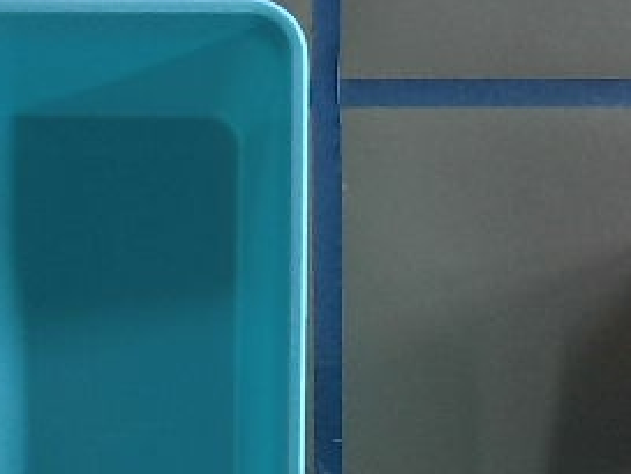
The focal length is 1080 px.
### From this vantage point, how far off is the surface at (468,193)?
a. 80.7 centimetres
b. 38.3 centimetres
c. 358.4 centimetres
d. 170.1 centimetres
b

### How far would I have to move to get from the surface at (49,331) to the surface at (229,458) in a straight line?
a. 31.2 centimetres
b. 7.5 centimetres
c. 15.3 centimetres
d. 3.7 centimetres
b

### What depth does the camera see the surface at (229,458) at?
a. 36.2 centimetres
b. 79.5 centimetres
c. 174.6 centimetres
a

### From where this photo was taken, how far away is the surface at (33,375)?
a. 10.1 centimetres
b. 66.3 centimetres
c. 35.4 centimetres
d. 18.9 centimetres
c

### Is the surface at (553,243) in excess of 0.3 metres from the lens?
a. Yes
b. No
a

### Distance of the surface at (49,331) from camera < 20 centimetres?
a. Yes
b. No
b

